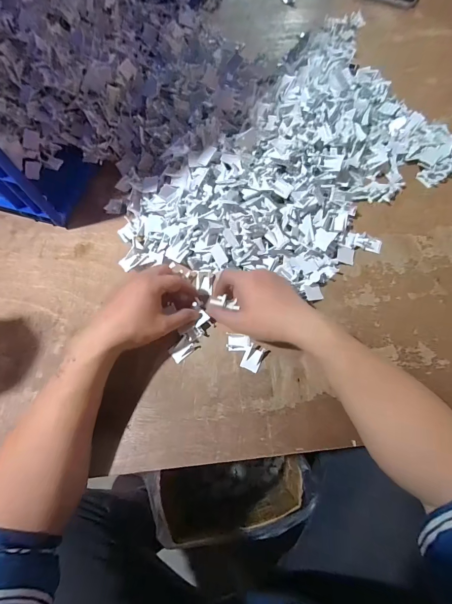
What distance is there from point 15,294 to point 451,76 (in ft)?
2.916

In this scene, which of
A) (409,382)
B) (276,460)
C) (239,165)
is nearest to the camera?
(409,382)

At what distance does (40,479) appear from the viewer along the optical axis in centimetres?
30.7

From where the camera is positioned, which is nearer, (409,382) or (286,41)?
(409,382)

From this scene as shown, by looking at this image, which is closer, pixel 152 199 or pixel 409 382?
pixel 409 382

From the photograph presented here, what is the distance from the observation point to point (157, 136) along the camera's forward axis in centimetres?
50.5

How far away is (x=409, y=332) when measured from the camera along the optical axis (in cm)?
40.5

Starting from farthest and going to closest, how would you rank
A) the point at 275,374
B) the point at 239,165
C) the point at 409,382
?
the point at 239,165 → the point at 275,374 → the point at 409,382

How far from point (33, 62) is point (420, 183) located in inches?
25.60

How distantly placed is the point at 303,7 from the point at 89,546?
116.8 centimetres

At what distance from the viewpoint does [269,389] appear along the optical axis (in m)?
0.389

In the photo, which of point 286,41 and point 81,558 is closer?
point 81,558

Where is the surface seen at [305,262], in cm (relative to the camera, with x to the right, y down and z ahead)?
(11.5, -5.6, 43.6)

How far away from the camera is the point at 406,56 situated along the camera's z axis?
62.5cm

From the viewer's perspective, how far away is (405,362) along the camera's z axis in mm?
392

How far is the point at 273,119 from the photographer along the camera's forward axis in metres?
0.456

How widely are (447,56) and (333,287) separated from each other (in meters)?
0.588

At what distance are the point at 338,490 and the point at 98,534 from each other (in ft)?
1.328

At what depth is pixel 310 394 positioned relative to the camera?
1.254ft

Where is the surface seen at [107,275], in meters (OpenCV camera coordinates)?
(-0.182, -0.040, 0.466)

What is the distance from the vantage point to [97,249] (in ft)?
1.586

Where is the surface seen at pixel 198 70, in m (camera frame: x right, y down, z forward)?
(-0.047, -0.399, 0.524)

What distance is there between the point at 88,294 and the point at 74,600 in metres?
0.436
